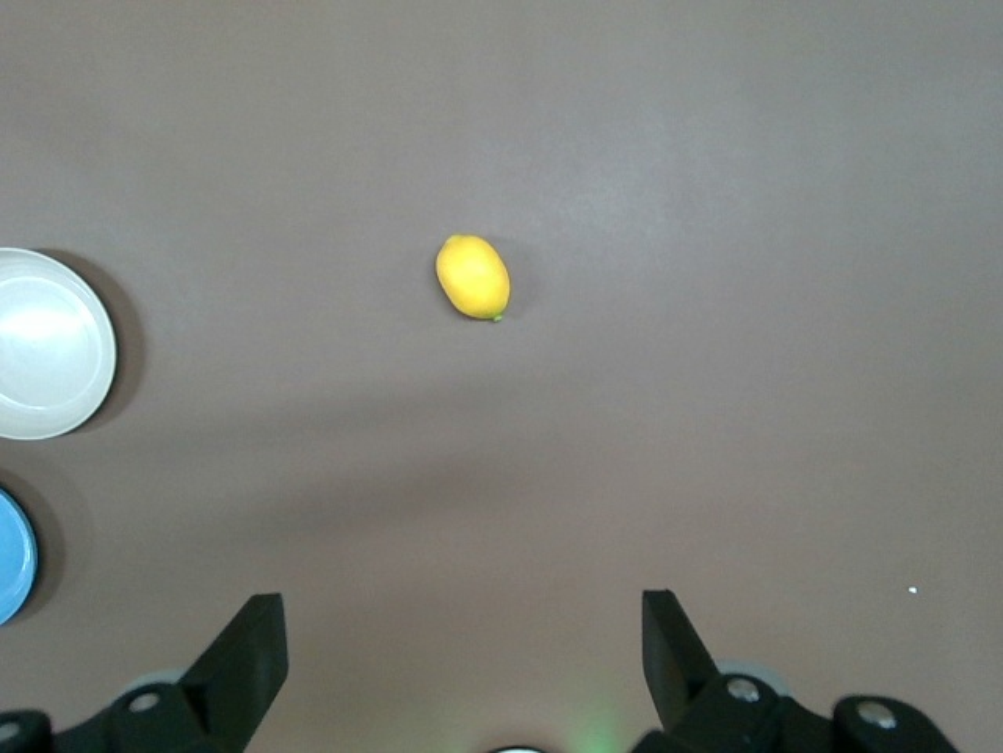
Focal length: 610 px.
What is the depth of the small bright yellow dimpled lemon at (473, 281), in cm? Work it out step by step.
Actual size ≈ 7.8 cm
Edges: (473, 236), (473, 317)
Size in pixels = 317 − 236 = 81 px
Depth = focal length × actual size / size in pixels = 610 × 7.8 / 81 = 58.7 cm
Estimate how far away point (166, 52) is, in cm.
60.1
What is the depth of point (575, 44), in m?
0.595
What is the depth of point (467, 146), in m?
0.611
